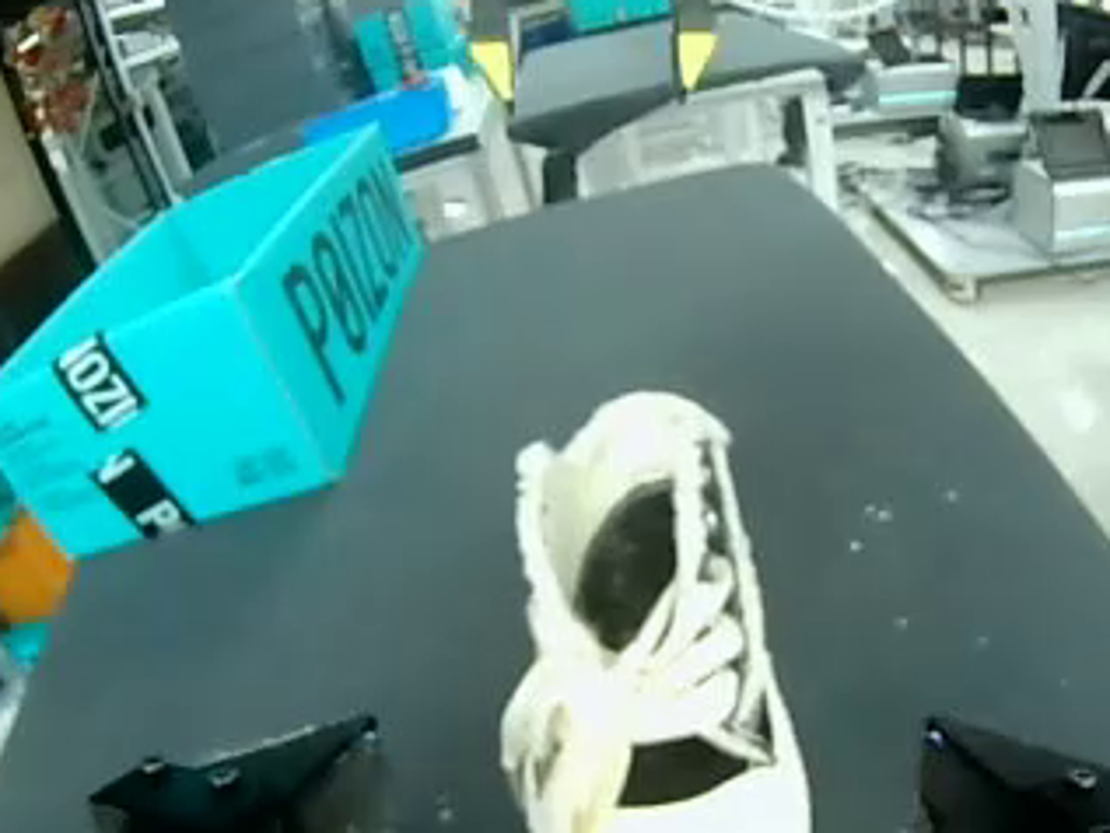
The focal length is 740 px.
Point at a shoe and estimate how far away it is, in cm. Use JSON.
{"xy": [642, 705], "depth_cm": 21.2}
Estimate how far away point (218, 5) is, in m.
1.299
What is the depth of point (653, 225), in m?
0.677
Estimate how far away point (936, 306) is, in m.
1.815
